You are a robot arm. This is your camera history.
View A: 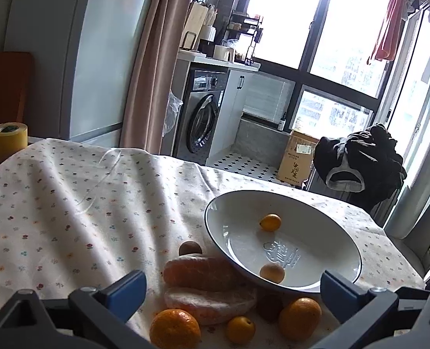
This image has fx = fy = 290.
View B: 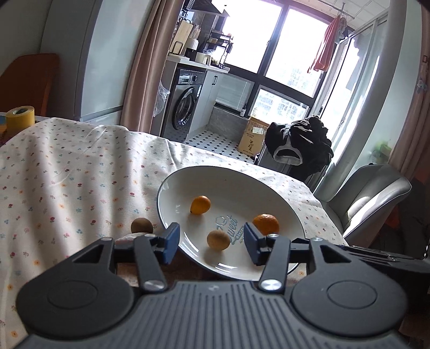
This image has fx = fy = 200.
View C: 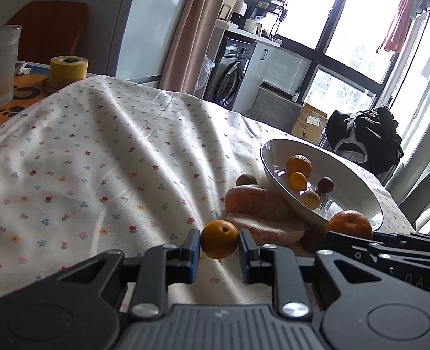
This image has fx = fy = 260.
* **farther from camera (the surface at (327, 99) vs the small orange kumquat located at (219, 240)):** the surface at (327, 99)
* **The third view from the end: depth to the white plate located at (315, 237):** 15.3 inches
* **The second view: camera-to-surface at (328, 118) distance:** 66.7 inches
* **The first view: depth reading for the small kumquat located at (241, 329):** 8.6 inches
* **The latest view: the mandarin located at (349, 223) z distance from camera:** 7.2 inches
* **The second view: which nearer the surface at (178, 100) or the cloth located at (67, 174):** the cloth located at (67, 174)
